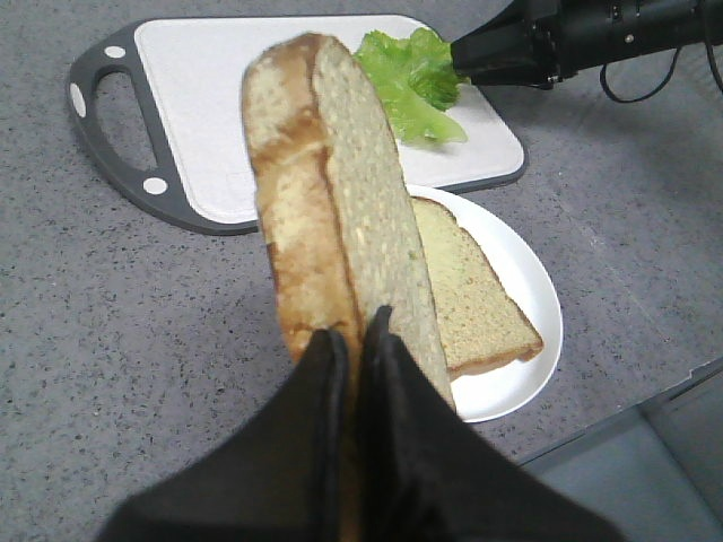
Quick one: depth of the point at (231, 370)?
~33 cm

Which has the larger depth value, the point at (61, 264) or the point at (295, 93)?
the point at (61, 264)

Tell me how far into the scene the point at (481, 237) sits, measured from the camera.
~42 cm

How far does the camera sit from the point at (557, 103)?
~58 cm

